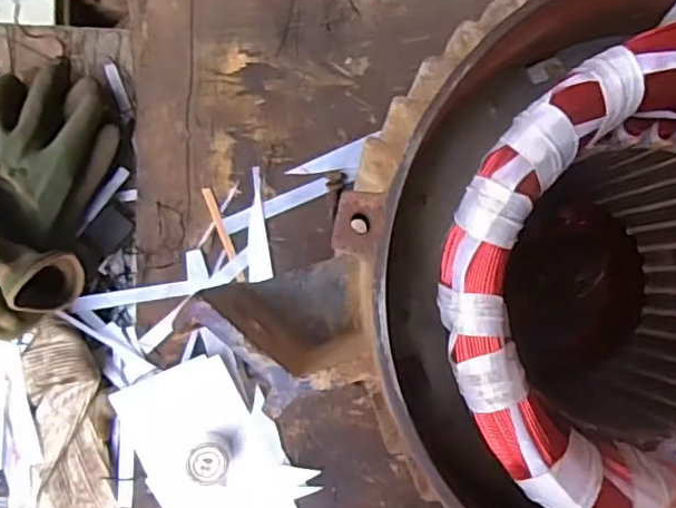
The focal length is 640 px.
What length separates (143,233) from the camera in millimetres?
475

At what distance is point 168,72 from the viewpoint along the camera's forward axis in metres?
0.48

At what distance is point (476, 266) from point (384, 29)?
1.075 ft

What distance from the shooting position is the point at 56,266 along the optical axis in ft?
1.39

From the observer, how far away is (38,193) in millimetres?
418

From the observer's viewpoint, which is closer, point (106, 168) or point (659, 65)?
point (659, 65)

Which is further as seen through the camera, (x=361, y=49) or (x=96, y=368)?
(x=361, y=49)

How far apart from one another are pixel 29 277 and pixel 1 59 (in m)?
0.21

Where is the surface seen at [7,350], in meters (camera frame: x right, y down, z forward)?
(-0.243, 0.071, 0.444)

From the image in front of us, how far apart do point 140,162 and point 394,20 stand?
0.22 meters

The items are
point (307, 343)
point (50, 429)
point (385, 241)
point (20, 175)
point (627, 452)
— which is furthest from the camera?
point (50, 429)

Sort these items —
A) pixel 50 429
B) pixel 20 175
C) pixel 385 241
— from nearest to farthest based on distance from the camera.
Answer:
pixel 385 241 → pixel 20 175 → pixel 50 429

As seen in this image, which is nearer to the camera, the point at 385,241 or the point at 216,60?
the point at 385,241

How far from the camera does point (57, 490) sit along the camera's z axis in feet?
1.55

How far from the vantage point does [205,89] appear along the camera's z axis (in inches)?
19.03

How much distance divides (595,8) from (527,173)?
83 millimetres

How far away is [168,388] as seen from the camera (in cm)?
47.4

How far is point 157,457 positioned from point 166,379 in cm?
6.2

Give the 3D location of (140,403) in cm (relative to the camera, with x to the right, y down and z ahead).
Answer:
(-15.1, 11.5, 47.1)

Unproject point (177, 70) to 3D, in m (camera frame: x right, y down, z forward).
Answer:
(-0.123, -0.139, 0.480)

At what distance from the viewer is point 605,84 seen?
0.706 ft

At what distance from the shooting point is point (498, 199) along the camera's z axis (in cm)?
21.6

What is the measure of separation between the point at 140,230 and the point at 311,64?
0.18 meters
